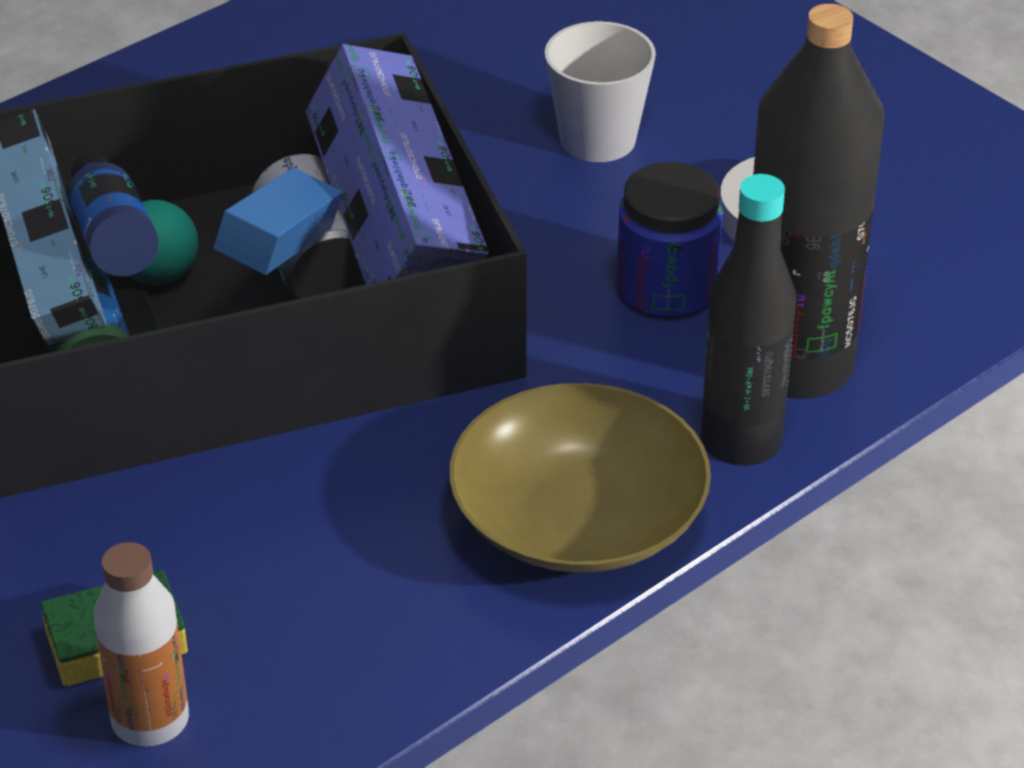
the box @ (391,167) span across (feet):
0.3
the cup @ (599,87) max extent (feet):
0.4
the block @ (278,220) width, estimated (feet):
0.2
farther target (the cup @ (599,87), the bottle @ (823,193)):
cup
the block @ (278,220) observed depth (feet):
5.9
